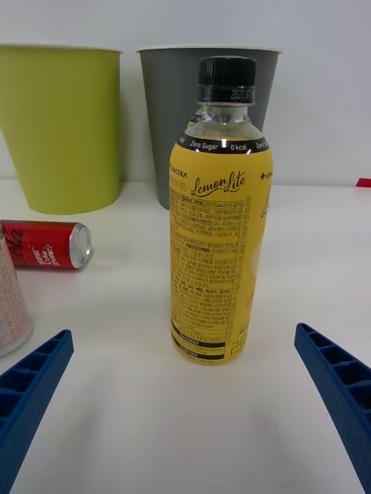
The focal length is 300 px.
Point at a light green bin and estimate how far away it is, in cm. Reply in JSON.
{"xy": [62, 127], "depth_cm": 41.8}
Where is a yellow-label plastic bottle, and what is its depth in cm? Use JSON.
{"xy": [220, 231], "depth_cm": 17.6}
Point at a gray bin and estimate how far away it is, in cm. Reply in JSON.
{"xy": [165, 116], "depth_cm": 41.9}
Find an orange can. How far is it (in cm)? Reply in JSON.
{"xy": [11, 302], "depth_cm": 23.6}
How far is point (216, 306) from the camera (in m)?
0.21
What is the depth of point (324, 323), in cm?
28.5
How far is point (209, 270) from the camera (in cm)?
19.1
